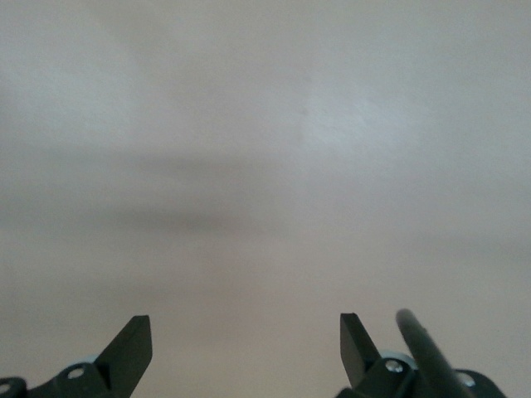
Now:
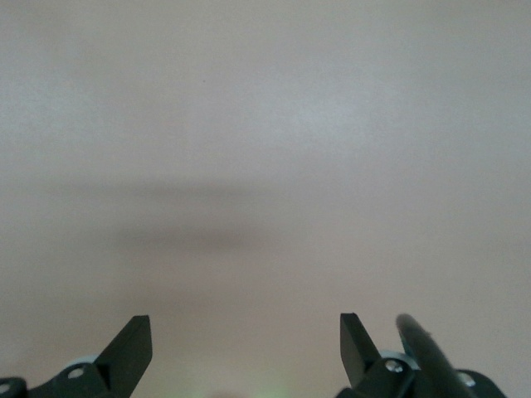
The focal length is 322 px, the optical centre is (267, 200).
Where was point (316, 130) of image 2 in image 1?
[452, 177]
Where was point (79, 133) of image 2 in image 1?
[172, 167]
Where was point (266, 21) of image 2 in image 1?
[408, 47]
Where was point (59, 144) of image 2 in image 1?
[148, 178]
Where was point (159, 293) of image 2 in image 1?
[248, 351]
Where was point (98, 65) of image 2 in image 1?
[202, 88]
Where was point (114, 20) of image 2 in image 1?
[226, 36]
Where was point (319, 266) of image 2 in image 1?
[434, 330]
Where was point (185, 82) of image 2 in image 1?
[303, 114]
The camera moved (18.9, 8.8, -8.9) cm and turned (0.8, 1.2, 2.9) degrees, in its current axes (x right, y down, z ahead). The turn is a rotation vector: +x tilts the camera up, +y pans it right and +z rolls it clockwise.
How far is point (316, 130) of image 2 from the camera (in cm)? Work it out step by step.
Same point in image 1: (452, 177)
Lens distortion: small
With the camera's turn undone = (452, 177) rotated by (-0.8, -1.2, -2.9) degrees = (442, 173)
Shift in x = 442 - 316 = 126 px
Pixels from centre = 442 - 267 = 175 px
Depth = (focal length × move right - pixels from centre × move ahead) / shift = (322 × 18.9 - 175 × (-8.9)) / 126 = (6085.8 - (-1557.5)) / 126 = 7643.3 / 126 = 60.7 cm
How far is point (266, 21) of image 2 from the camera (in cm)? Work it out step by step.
Same point in image 1: (408, 47)
Lens distortion: small
With the camera's turn undone = (408, 47) rotated by (-0.8, -1.2, -2.9) degrees = (391, 47)
Shift in x = 391 - 266 = 125 px
Pixels from centre = 391 - 267 = 124 px
Depth = (focal length × move right - pixels from centre × move ahead) / shift = (322 × 18.9 - 124 × (-8.9)) / 125 = (6085.8 - (-1103.6)) / 125 = 7189.4 / 125 = 57.5 cm
